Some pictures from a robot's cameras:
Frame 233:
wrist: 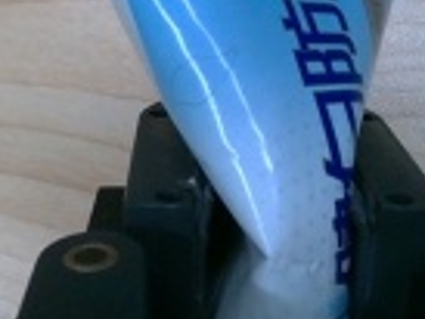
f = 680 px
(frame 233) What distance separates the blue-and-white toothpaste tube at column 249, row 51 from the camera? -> 81 millimeters
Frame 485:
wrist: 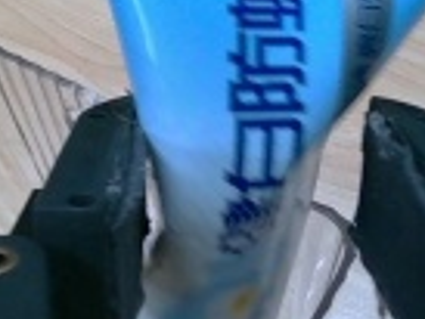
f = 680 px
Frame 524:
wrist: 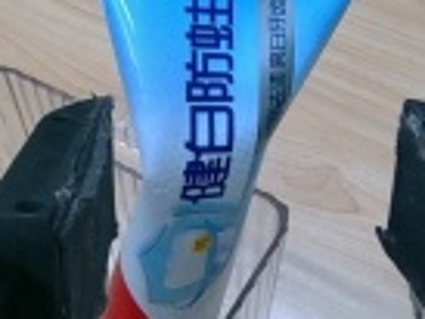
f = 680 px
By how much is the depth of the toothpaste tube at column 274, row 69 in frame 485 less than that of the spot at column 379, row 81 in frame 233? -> 68 millimeters
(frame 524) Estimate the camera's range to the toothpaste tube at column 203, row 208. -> 141 millimeters
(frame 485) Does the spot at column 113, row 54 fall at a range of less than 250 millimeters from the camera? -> no
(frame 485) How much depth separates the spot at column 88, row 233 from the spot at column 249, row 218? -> 20 millimeters
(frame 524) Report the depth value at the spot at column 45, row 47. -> 390 millimeters
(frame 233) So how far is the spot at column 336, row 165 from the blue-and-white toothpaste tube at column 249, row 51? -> 17 millimeters
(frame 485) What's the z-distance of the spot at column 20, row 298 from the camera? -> 65 millimeters
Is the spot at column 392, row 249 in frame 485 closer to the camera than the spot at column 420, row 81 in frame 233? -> yes
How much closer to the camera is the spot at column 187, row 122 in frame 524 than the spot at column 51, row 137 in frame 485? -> 49 millimeters
